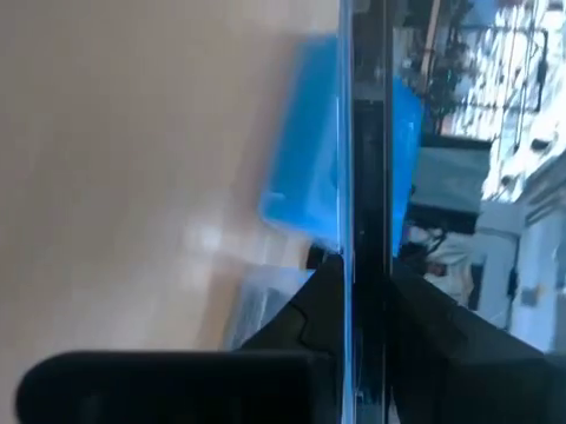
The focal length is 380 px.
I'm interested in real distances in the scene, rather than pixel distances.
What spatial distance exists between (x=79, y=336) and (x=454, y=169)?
130.63 inches

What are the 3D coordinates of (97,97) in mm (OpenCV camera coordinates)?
(-72, -45, 155)

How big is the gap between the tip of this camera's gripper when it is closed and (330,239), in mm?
214

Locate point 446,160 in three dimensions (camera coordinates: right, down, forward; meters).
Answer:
(1.379, -0.433, 3.097)

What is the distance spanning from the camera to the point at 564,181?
2853 millimetres

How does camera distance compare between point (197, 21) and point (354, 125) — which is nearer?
point (354, 125)

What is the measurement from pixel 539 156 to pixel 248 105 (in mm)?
3389

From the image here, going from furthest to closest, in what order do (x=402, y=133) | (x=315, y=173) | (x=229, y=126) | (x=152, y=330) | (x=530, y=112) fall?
1. (x=530, y=112)
2. (x=402, y=133)
3. (x=315, y=173)
4. (x=229, y=126)
5. (x=152, y=330)

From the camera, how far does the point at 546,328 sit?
9.523ft

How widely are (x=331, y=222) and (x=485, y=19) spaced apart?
3388 millimetres

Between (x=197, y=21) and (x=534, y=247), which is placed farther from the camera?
(x=534, y=247)

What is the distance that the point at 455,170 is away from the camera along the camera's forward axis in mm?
3080

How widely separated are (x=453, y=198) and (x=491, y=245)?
502mm

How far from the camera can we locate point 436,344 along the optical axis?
59 mm

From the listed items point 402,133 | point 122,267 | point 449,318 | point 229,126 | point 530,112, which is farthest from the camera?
point 530,112

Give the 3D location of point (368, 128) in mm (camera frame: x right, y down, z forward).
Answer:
(18, -17, 78)

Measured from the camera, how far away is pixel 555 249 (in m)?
2.879

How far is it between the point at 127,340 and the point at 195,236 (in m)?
0.069

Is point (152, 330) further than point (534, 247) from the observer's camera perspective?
No

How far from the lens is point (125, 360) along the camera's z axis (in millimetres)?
35

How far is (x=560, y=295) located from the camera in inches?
112.50

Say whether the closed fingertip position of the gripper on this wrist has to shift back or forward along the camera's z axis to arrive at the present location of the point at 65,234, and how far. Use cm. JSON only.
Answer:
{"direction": "forward", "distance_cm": 4.5}

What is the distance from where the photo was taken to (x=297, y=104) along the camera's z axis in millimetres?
323

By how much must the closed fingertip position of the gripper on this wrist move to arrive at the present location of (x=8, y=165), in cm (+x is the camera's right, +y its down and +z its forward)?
(-10.8, -3.3, 2.1)

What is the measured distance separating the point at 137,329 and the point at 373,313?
158 millimetres

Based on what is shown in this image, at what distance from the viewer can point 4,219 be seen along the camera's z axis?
131 mm

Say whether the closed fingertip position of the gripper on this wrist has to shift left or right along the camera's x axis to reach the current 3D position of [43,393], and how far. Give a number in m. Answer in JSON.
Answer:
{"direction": "left", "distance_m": 0.042}
